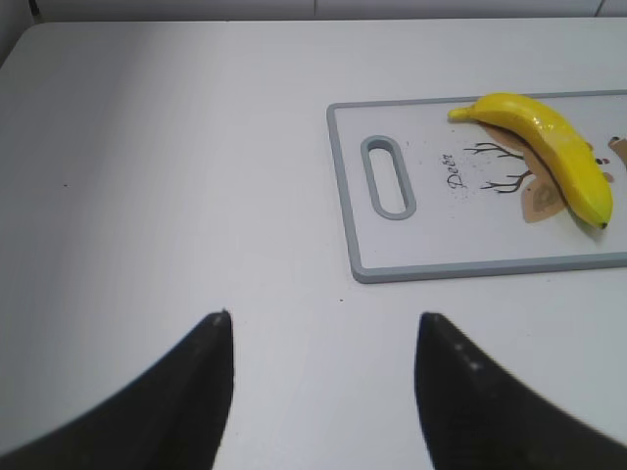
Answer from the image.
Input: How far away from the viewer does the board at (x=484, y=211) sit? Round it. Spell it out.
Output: Forty-four centimetres
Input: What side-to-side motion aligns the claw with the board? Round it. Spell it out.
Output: Fifteen centimetres to the right
